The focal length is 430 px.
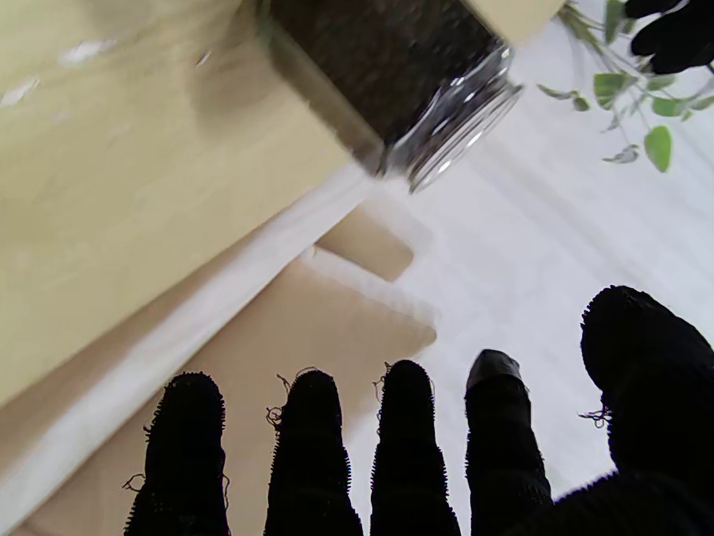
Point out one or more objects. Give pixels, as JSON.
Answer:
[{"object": "glass jar", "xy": [393, 68]}]

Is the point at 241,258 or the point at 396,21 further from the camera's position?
the point at 241,258

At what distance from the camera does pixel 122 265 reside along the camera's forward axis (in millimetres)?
412

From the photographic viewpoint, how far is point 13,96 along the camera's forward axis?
204mm

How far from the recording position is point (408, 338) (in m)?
0.572

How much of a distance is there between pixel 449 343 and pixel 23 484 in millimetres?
488

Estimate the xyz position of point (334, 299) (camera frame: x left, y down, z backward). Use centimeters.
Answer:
(2.7, 4.2, -58.0)

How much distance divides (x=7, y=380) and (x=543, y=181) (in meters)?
0.769

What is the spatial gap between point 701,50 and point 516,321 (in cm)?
43.3

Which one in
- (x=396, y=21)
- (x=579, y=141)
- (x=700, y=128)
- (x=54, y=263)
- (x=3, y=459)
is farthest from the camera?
(x=700, y=128)

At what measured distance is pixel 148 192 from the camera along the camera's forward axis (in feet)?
1.121

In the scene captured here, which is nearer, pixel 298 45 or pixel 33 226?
pixel 298 45

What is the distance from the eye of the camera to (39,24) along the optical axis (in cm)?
18.6

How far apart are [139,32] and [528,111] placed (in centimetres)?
75.8

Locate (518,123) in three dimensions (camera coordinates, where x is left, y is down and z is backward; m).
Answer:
(-0.307, -0.273, -0.789)

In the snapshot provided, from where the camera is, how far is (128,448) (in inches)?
19.29

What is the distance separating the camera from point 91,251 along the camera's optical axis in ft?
1.160

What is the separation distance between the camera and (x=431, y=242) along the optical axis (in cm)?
63.9
